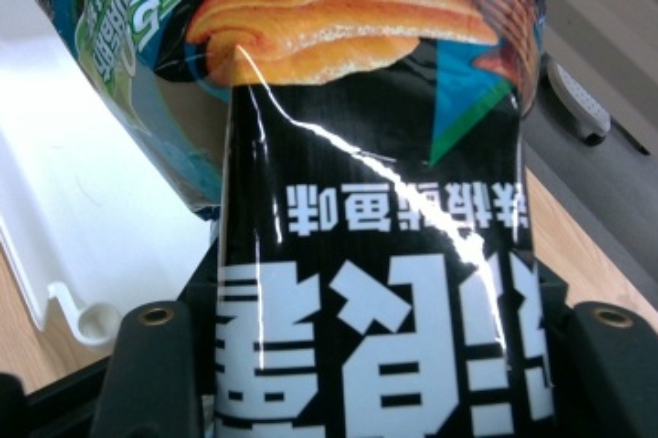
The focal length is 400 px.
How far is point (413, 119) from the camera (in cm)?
6.4
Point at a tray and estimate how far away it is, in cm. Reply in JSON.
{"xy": [46, 210], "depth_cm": 26.7}
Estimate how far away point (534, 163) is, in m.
1.493
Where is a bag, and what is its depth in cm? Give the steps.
Position in the image: (375, 302)
Edges: (223, 224), (528, 213)
Span in the image = √((528 - 223)² + (224 - 213)²) = 305 px
Real span ≈ 4.9 cm
Distance from the camera = focal length × real span / span in the image = 400 × 4.9 / 305 = 6.4 cm
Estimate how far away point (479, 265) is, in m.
0.062
